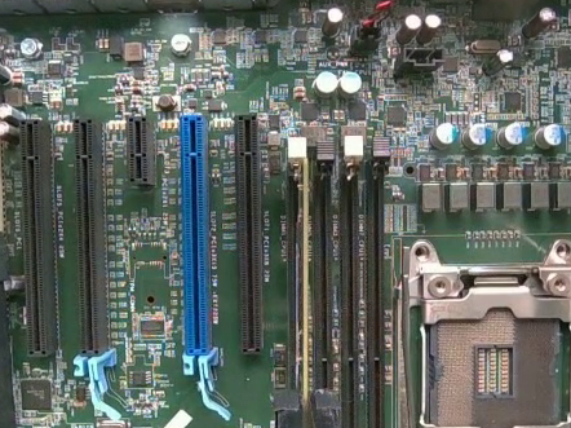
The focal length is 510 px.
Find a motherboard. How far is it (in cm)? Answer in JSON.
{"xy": [138, 252], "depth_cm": 20.1}
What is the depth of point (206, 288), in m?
0.196
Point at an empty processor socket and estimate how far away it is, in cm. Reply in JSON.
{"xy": [500, 363], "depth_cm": 20.0}
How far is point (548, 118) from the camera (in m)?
0.199
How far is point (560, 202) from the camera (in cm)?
19.5
